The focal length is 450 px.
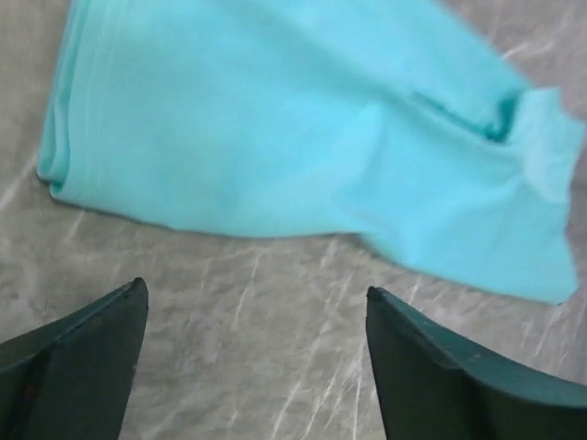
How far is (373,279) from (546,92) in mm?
295

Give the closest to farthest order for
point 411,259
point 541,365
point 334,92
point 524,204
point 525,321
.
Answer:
point 334,92
point 411,259
point 524,204
point 525,321
point 541,365

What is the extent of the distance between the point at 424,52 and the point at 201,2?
0.21 meters

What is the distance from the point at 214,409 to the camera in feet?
0.82

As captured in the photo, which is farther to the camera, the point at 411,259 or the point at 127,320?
the point at 411,259

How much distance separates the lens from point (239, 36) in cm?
24.8

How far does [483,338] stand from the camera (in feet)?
1.51

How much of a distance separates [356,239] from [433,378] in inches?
9.55

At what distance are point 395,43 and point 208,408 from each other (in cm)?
28.5

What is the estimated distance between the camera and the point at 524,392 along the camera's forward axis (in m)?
0.07

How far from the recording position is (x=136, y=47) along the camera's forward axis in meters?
0.21

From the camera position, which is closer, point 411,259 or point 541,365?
point 411,259

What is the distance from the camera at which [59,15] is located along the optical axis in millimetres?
198

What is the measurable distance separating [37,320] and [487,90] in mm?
419

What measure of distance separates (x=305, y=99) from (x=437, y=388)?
22.8cm

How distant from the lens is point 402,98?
33.8 centimetres

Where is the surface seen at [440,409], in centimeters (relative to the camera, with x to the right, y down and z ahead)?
(2.8, 3.6, 8.4)

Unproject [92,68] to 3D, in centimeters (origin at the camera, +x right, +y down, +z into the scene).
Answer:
(-9.0, -6.7, 19.9)

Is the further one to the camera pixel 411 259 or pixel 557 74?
pixel 557 74

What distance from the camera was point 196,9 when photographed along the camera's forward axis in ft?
0.74

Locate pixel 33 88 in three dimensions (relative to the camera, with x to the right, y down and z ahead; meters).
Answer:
(-0.112, -0.057, 0.191)

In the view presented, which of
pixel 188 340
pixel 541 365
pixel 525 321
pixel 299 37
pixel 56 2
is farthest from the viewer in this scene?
pixel 541 365

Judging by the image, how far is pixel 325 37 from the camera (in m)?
0.30
